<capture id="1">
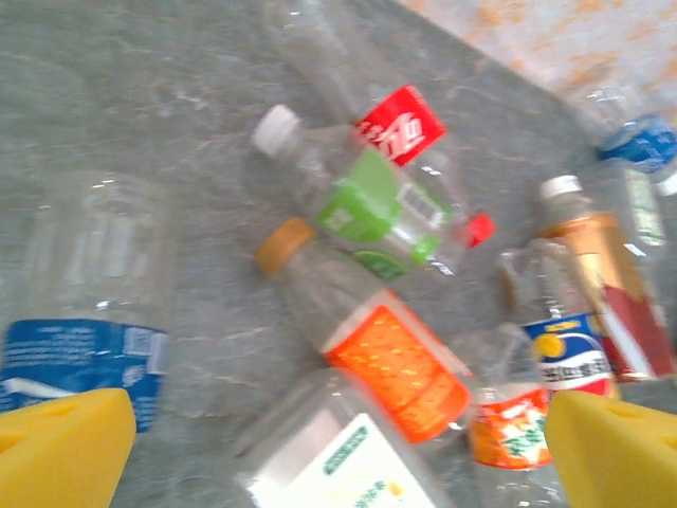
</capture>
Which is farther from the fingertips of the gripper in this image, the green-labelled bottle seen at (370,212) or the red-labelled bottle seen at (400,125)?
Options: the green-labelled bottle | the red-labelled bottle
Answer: the red-labelled bottle
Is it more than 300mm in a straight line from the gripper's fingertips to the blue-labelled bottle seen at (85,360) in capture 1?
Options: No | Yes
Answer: No
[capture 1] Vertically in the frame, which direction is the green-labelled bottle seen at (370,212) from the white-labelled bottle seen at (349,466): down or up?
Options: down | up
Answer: up
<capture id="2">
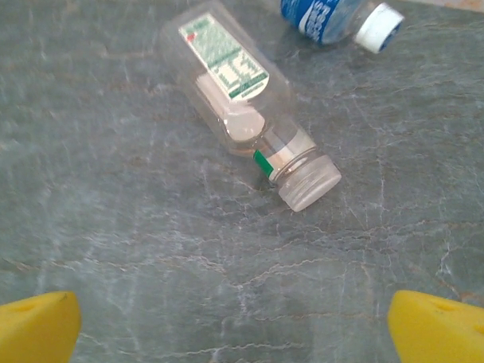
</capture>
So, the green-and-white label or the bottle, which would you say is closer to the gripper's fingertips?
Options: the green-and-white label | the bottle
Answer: the green-and-white label
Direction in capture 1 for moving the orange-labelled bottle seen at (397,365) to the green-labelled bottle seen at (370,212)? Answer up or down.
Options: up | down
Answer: up
